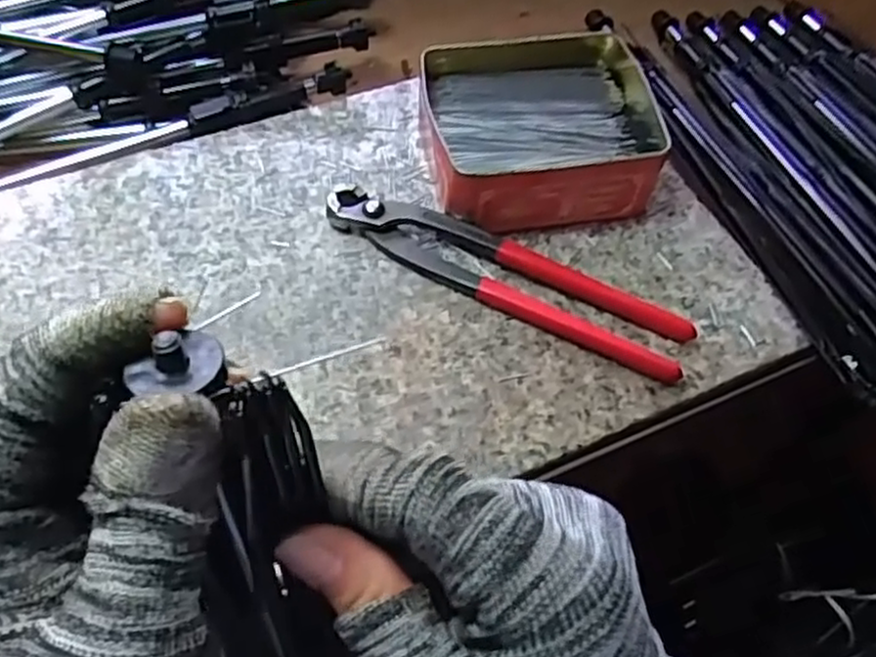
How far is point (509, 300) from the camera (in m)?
0.39
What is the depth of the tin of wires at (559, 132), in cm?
42.6
